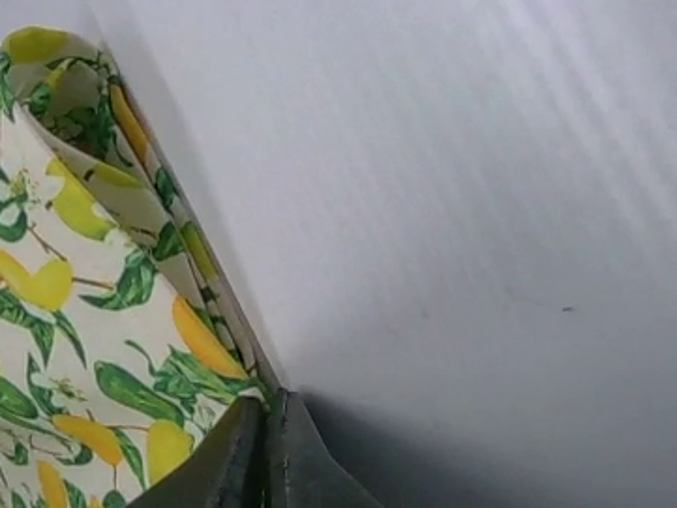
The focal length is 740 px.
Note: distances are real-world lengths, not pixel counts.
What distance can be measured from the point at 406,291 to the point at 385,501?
3.9 cm

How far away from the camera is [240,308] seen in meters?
0.14

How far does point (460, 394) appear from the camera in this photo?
111mm

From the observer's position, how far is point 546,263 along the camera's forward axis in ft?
0.32

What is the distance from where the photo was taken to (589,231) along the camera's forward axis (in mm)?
92

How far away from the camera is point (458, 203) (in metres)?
0.10

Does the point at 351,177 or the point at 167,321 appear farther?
the point at 167,321

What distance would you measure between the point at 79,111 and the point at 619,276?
0.401ft

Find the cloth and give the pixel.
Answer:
(49,366)

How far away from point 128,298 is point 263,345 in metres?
0.03

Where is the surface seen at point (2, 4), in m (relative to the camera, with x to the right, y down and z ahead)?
(-0.092, -0.068, 0.200)

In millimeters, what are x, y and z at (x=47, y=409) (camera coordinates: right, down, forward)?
(-78, 41, 188)

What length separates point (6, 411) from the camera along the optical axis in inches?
8.08

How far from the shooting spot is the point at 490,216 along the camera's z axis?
0.10 metres

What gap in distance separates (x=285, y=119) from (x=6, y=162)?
0.07m

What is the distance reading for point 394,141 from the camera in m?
0.11

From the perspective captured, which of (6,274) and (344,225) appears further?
(6,274)
